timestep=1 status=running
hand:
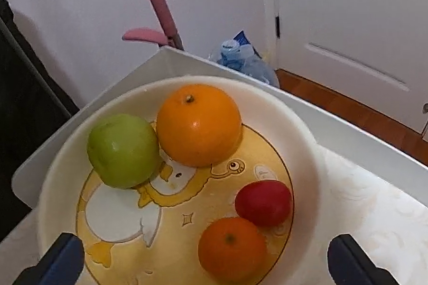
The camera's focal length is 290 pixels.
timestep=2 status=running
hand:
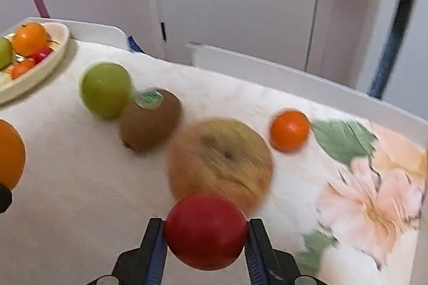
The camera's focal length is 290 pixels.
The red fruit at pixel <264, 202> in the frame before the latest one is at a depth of 7 inches.
